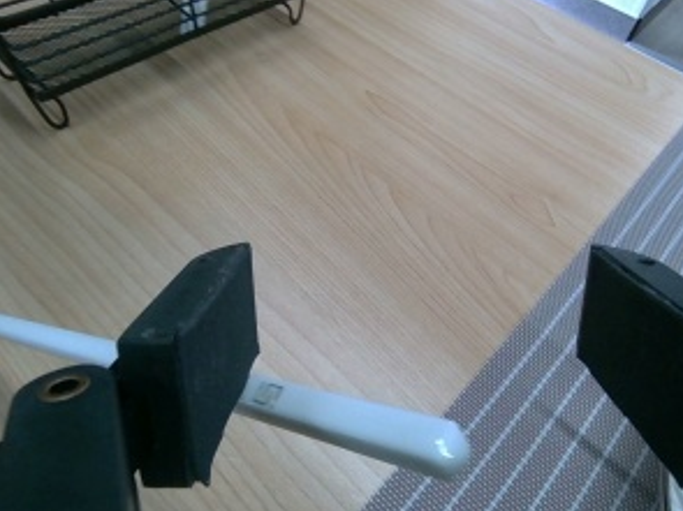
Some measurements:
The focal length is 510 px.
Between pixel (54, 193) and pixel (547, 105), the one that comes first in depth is pixel (54, 193).
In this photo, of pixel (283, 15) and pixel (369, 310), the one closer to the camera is pixel (369, 310).
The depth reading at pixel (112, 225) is 10.9 inches.
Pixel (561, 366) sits 9.3 inches from the camera.
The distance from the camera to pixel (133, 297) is 9.9 inches.
